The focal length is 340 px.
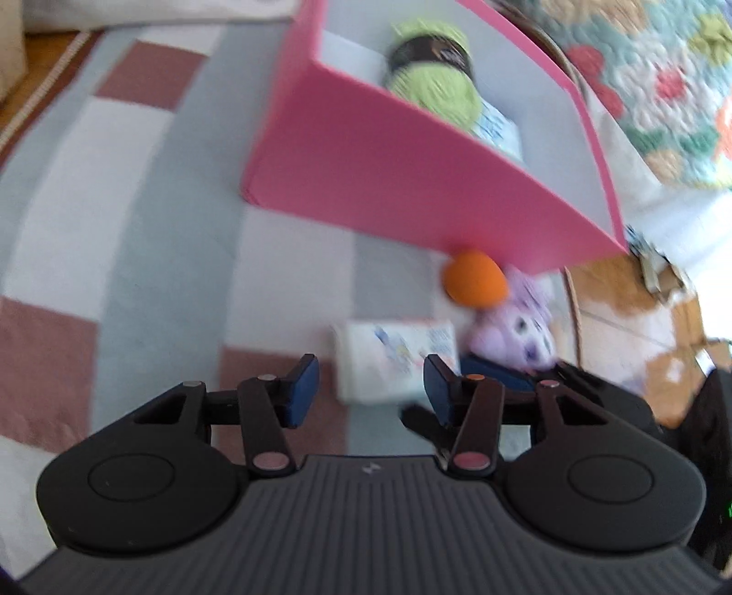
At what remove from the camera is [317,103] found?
0.369 ft

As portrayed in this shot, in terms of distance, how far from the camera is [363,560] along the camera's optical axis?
0.124 ft

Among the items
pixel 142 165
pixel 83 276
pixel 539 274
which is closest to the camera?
pixel 83 276

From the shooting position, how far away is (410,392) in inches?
6.86

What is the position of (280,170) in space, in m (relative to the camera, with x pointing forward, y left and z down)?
(0.154, 0.043, -0.054)

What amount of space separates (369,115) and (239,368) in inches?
5.11

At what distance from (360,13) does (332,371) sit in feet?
0.966

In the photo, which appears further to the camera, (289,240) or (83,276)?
(289,240)

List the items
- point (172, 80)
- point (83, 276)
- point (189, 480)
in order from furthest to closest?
1. point (172, 80)
2. point (83, 276)
3. point (189, 480)

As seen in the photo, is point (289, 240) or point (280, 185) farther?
point (289, 240)

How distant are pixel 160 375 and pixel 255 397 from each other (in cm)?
8.3

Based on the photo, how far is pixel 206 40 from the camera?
19.9cm

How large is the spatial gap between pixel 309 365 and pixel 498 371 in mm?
130

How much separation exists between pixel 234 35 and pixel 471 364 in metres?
0.318

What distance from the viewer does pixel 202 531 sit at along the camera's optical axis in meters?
0.040

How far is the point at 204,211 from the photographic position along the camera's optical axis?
17.0cm

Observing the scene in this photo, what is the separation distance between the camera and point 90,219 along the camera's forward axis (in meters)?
0.132

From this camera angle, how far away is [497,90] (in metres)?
0.316

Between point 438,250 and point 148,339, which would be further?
point 438,250

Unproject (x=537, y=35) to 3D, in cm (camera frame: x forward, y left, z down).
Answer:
(26.8, -18.5, -27.2)

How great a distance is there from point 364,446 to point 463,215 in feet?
0.478

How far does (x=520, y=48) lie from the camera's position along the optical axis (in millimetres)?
256

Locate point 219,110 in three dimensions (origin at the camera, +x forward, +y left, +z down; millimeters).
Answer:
(191, 100, -114)
